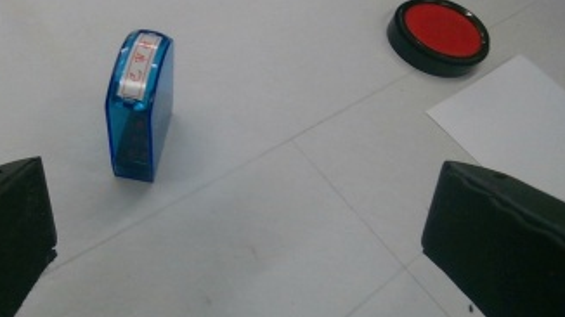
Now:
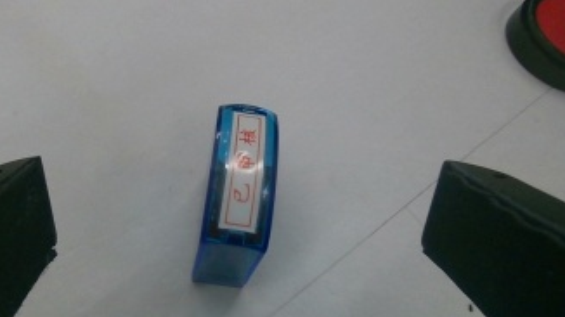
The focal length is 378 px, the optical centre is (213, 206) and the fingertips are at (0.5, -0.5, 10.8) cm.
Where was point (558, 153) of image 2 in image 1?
[416, 113]
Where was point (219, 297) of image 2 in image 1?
[133, 188]
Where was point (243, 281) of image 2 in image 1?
[152, 174]
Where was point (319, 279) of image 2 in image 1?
[215, 183]
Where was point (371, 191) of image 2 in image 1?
[265, 127]
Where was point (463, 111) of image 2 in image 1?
[345, 79]
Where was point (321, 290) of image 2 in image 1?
[215, 190]
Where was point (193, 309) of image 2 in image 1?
[112, 194]
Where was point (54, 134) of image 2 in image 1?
[19, 70]
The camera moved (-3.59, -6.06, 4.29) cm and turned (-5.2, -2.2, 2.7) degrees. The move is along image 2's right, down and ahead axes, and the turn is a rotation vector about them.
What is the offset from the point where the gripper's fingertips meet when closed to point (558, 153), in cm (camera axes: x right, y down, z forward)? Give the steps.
Same point in image 1: (416, 113)
Lens distortion: small
With the camera's turn undone = (416, 113) rotated by (5.2, 2.2, -2.7) degrees = (436, 63)
Disparity in x = 436 - 558 = -122 px
Pixels from centre = 436 - 213 = 223 px
Depth = (focal length * move right - pixels from centre * move ahead) / disparity = (378 * (-3.59) - 223 * 4.29) / (-122) = (-1357.02 - 956.67) / (-122) = -2313.69 / (-122) = 19.0 cm
Right of the camera: about 17.6 cm
Down from the camera: about -2.7 cm
From the fingertips = (right, down, depth) - fingertips = (17.6, -2.7, 19.0) - (0.5, -0.5, 10.8) = (17.1, -2.2, 8.2) cm
Between the fingers? no
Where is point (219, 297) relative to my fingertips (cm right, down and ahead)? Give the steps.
Same point in image 1: (133, 188)
Lens distortion: small
With the camera's turn undone = (133, 188) rotated by (5.2, 2.2, -2.7) degrees = (146, 157)
Disparity in y = 157 - 297 = -140 px
Pixels from centre = 157 - 206 = -49 px
Depth = (focal length * move down - pixels from centre * move ahead) / disparity = (378 * (-6.06) - (-49) * 4.29) / (-140) = (-2290.68 - (-210.21)) / (-140) = -2080.47 / (-140) = 14.9 cm
Right of the camera = (x - centre x) * depth / focal length = (219 - 213) * 14.9 / 378 = 0.2 cm
Down from the camera = (y - centre y) * depth / focal length = (297 - 206) * 14.9 / 378 = 3.6 cm
From the fingertips = (right, down, depth) - fingertips = (0.2, 3.6, 14.9) - (0.5, -0.5, 10.8) = (-0.3, 4.1, 4.1) cm
Between the fingers? no
